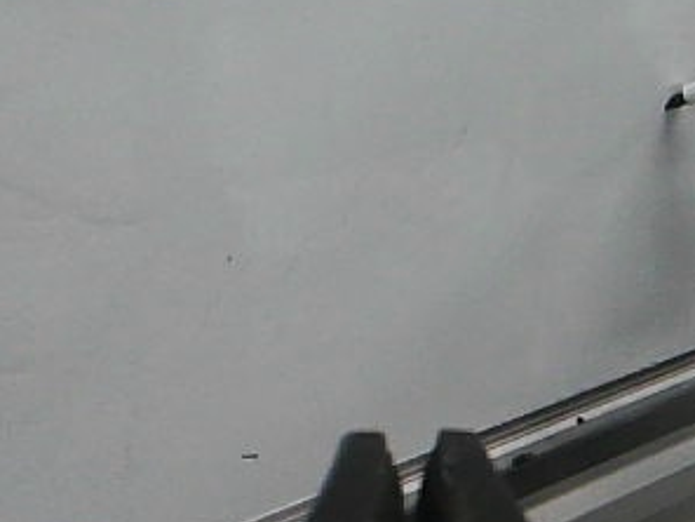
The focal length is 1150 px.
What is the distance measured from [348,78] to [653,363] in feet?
0.650

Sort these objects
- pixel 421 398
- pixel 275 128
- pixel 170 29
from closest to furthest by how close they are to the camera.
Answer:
pixel 170 29
pixel 275 128
pixel 421 398

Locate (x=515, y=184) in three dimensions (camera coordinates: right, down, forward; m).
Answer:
(0.054, -0.024, 0.366)

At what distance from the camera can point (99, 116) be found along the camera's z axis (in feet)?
0.931

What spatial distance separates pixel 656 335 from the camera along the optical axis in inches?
17.32

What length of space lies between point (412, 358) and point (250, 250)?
7.8cm

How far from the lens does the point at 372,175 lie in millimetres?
334

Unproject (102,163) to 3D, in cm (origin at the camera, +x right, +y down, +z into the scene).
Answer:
(-6.0, -2.4, 28.9)

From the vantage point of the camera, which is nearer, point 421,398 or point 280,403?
point 280,403

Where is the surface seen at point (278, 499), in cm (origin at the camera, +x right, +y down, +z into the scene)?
(-2.1, 7.4, 36.8)

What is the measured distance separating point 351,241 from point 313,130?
39 millimetres

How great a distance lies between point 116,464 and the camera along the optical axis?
12.97 inches

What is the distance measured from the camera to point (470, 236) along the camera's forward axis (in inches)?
14.38

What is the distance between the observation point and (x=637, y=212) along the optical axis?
1.325 ft

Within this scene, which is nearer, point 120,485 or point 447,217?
point 120,485

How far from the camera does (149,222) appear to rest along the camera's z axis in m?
0.303

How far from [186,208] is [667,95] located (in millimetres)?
177

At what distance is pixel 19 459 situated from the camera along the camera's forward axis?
31.3 centimetres

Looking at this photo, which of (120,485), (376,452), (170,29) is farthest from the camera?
(120,485)

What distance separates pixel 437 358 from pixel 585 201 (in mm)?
73

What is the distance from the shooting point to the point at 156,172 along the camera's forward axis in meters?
0.298

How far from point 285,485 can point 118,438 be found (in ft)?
0.210

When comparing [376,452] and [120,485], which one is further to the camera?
[120,485]
